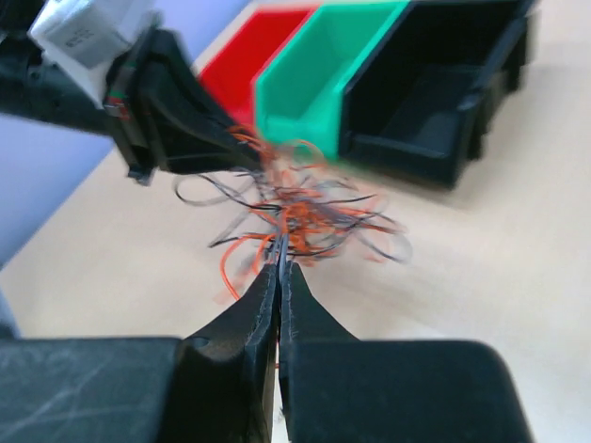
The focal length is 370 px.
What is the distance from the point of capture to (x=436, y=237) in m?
0.306

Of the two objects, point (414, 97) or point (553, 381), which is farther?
point (414, 97)

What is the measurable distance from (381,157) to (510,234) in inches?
4.77

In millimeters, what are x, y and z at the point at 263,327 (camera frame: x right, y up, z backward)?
(-7, -24, -84)

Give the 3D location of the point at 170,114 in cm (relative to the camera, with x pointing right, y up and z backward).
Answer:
(-7.9, 6.8, -23.6)

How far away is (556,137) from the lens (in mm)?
308

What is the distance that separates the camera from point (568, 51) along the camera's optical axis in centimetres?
35.0

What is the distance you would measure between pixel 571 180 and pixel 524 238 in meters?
0.062

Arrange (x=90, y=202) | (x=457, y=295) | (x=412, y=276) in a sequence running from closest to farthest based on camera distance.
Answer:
1. (x=457, y=295)
2. (x=412, y=276)
3. (x=90, y=202)

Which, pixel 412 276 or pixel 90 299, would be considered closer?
pixel 412 276

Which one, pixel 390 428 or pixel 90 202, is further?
pixel 90 202

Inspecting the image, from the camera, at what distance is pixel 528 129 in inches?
12.75

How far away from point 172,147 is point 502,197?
0.859 feet

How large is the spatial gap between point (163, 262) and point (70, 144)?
0.398 m

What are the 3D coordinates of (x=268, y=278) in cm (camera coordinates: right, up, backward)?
(-0.9, -1.9, -12.4)

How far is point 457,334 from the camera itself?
260mm

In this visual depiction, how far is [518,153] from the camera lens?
31.5 centimetres

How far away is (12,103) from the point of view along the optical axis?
236mm

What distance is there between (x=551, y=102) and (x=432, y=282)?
20.0 centimetres

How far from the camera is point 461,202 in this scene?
1.028 ft

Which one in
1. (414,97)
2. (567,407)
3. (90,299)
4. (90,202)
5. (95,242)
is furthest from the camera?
(90,202)

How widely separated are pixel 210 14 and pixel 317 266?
2.187 ft

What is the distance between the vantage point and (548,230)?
27.2 cm
